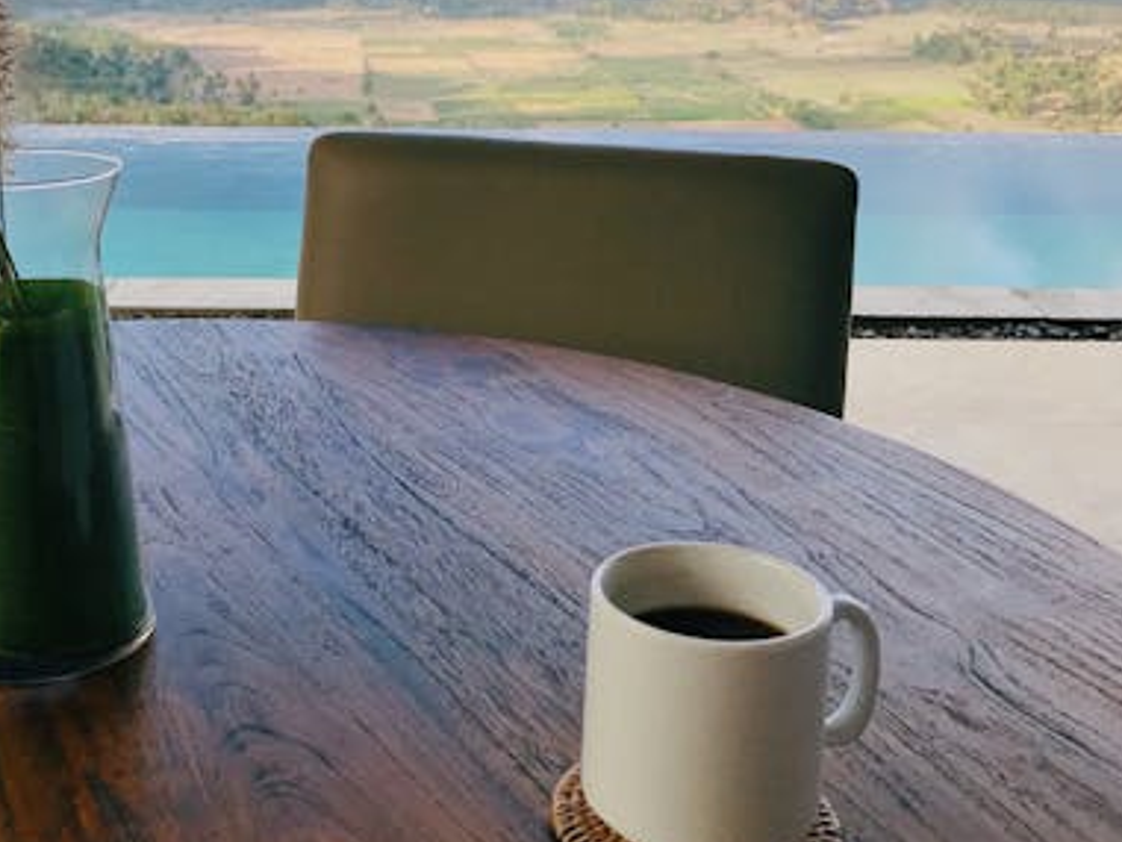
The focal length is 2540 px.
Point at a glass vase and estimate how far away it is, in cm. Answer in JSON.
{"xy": [33, 434], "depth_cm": 106.1}
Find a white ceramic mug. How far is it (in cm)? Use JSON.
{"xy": [717, 699], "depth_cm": 94.4}
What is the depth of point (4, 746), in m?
1.048
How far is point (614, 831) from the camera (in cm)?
98.2
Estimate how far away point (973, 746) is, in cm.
105.3
